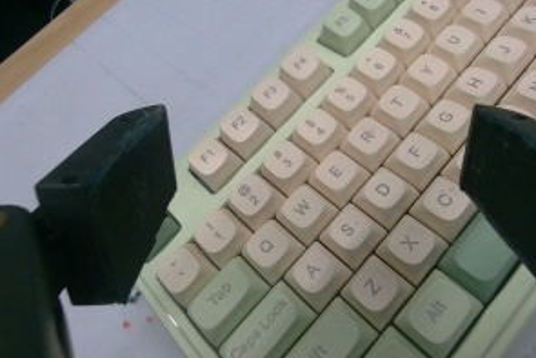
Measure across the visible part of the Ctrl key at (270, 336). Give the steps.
Actual size ≈ 1.7 cm
Opposite edges: (247, 316), (286, 351)
Size in pixels = √((286 - 247)² + (351 - 316)²) = 52 px
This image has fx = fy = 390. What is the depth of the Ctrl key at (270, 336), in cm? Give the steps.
Depth = focal length · actual size / size in pixels = 390 · 1.7 / 52 = 12.8 cm
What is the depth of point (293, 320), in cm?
12.8
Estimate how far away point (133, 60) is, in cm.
27.9
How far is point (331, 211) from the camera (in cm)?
14.7
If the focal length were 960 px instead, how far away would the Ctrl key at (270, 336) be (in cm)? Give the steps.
Depth = focal length · actual size / size in pixels = 960 · 1.7 / 52 = 31.4 cm
